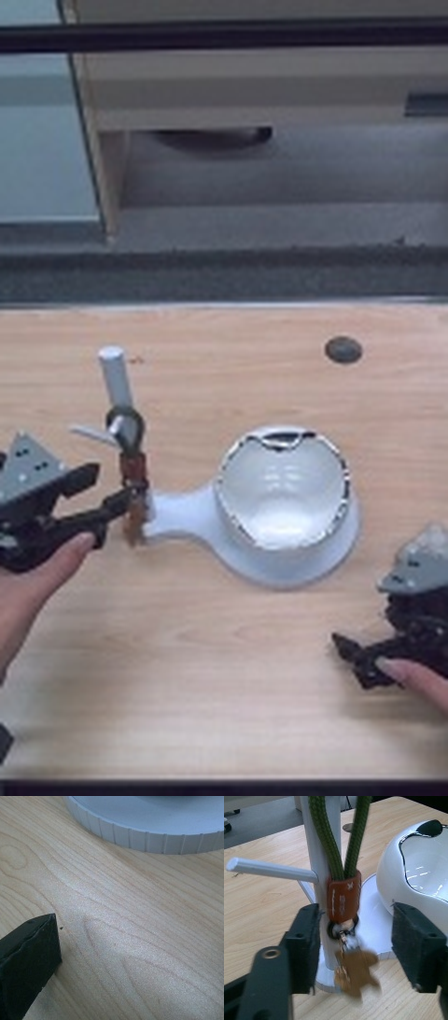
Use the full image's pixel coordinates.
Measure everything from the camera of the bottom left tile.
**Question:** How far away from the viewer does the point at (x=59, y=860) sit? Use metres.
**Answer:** 0.127 metres

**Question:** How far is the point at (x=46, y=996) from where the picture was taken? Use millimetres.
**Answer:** 92 millimetres

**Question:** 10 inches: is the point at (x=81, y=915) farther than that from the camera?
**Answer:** no

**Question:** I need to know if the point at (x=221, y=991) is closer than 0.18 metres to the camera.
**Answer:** yes

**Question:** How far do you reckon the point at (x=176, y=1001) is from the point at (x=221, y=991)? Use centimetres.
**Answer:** 2.0 centimetres

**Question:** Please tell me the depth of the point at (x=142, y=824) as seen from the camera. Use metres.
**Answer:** 0.115 metres

